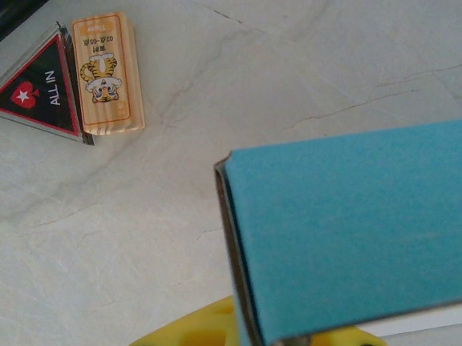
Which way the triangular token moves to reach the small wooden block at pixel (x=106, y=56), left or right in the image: right.
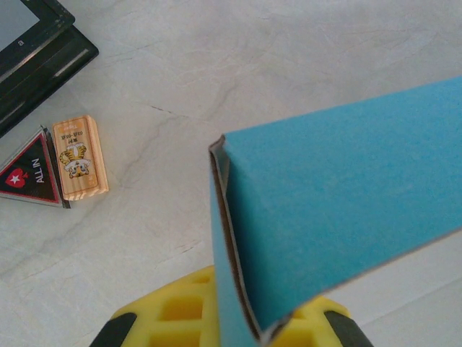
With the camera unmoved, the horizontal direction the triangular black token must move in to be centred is right.
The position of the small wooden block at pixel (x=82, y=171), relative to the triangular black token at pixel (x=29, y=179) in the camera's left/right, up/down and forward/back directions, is 4 centimetres right, 1 centimetre up and 1 centimetre back.
